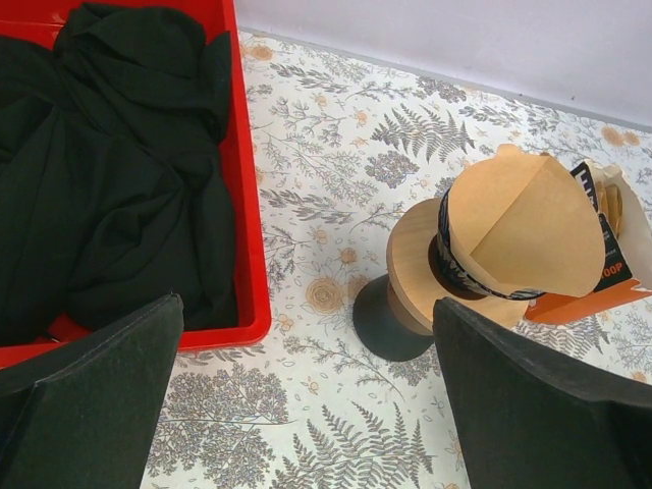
measured distance point 326,292 to point 501,125 (mm)	396
depth to point 96,363 (mm)	89
point 185,263 to point 64,150 straight line (mm)	137
distance point 96,363 to point 555,253 (mm)	289
